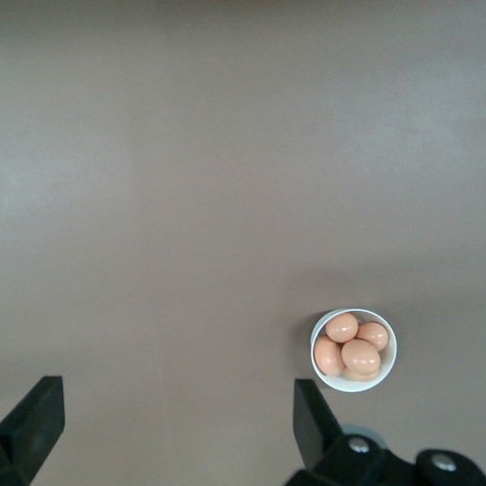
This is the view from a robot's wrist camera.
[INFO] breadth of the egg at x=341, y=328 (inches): 1.8
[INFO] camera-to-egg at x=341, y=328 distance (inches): 20.9
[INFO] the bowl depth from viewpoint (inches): 21.2
